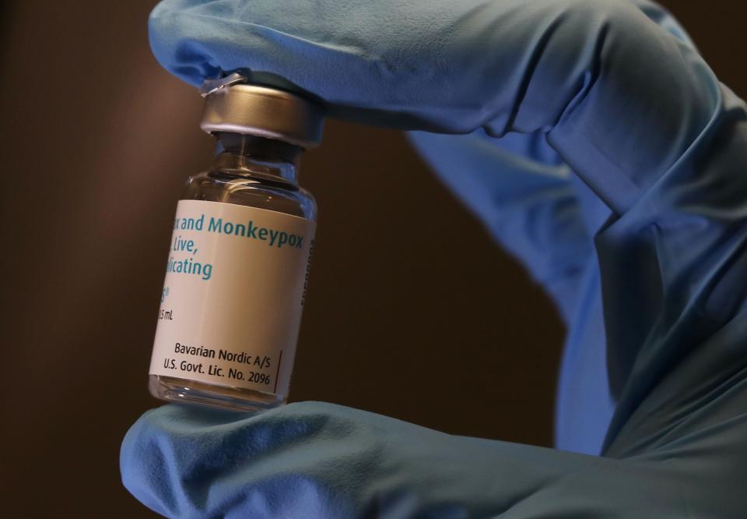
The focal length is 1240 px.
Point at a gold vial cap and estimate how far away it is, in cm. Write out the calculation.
Pixel: (261, 112)
Edges: (203, 97), (321, 126)
Apparent size = sqrt((321 - 203)^2 + (126 - 97)^2) = 122 px
Actual size ≈ 1.4 cm
Distance = focal length * actual size / apparent size = 1240 * 1.4 / 122 = 14.2 cm
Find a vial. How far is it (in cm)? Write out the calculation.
Pixel: (240, 254)
Edges: (214, 404), (268, 88)
Apparent size = sqrt((268 - 214)^2 + (404 - 88)^2) = 321 px
Actual size ≈ 3.5 cm
Distance = focal length * actual size / apparent size = 1240 * 3.5 / 321 = 13.5 cm
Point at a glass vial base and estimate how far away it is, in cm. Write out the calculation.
Pixel: (212, 393)
Edges: (148, 386), (283, 403)
Apparent size = sqrt((283 - 148)^2 + (403 - 386)^2) = 136 px
Actual size ≈ 1.5 cm
Distance = focal length * actual size / apparent size = 1240 * 1.5 / 136 = 13.7 cm
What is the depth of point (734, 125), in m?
0.146
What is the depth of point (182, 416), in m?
0.137
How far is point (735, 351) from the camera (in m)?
0.143
